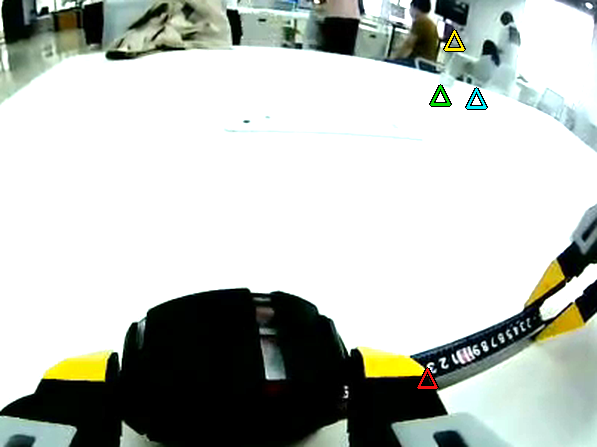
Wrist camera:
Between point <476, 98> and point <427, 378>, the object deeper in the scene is point <476, 98>.
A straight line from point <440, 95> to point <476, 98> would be 24 cm long.
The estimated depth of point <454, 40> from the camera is 347 cm.
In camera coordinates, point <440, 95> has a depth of 74 cm.
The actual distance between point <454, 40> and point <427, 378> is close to 477 cm.
